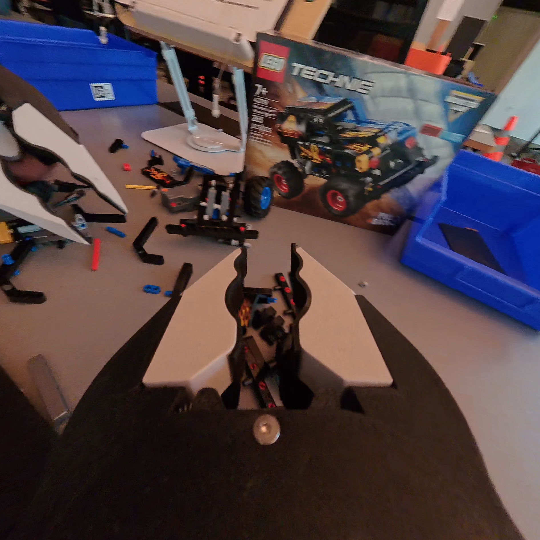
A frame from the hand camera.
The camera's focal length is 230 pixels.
the spot at pixel (400, 196) depth - 0.327 meters
the spot at pixel (311, 27) → the spot at pixel (163, 362) length - 0.424 meters
deeper of the spot at pixel (163, 362) and the spot at pixel (311, 27) - the spot at pixel (311, 27)
the spot at pixel (493, 235) camera depth - 0.437 meters
